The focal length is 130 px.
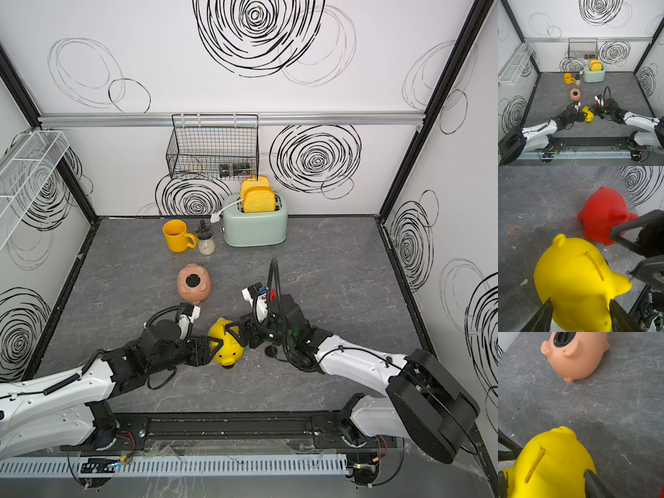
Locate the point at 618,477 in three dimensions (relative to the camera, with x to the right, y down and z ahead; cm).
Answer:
(4.5, 7.7, 19.4)

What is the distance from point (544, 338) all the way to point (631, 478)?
0.42 metres

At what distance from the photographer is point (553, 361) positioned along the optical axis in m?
0.22

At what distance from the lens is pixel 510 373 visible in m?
0.39

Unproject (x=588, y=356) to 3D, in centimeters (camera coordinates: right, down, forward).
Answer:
(1.0, -8.9, 20.9)

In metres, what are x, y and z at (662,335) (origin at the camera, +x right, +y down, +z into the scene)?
(0.136, -0.130, 0.260)

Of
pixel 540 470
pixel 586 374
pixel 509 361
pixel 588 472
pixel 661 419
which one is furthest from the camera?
pixel 509 361

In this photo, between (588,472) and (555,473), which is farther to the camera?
(555,473)

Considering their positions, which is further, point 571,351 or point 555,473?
point 571,351

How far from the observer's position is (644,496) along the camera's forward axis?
0.18 m

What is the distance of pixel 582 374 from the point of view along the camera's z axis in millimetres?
234

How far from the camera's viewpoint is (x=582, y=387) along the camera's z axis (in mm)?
269

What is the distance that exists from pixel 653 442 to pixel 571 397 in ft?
0.47

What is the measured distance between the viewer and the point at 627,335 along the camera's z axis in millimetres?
286

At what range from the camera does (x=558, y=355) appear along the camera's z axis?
20.2 cm

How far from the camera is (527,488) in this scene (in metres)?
0.11

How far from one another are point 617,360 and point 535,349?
27.6cm

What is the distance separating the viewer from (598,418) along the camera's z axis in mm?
233

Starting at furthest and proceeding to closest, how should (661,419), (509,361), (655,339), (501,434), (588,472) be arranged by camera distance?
(509,361), (655,339), (661,419), (501,434), (588,472)

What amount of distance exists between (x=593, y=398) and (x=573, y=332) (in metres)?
0.11

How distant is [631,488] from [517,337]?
0.61m

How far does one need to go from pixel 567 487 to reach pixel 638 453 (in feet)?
0.39

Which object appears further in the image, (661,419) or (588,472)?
(661,419)
